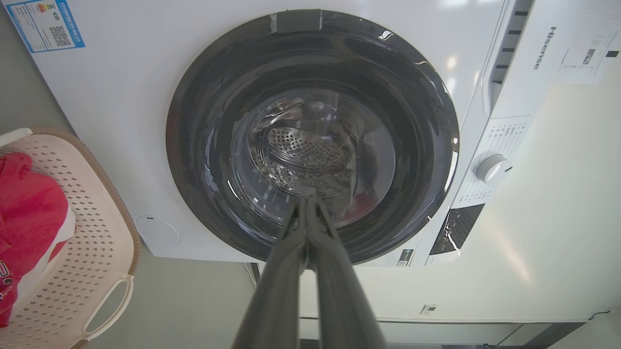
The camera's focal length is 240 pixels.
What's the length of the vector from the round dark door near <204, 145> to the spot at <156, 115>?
approx 9.3 centimeters
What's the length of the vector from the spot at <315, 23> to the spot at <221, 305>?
approx 116.4 centimeters
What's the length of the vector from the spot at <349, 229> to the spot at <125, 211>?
approx 41.8 centimeters
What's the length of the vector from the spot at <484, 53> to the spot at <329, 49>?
approx 21.1 centimeters
